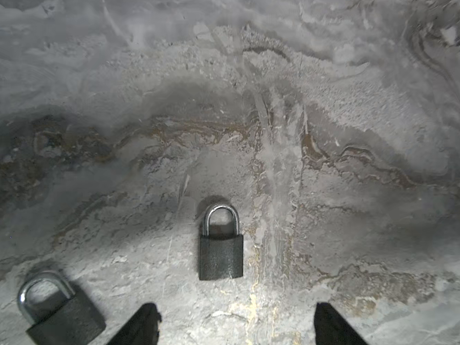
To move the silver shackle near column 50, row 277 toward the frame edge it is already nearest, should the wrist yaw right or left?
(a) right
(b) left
a

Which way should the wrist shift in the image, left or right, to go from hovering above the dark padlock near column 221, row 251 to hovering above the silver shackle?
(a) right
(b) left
b

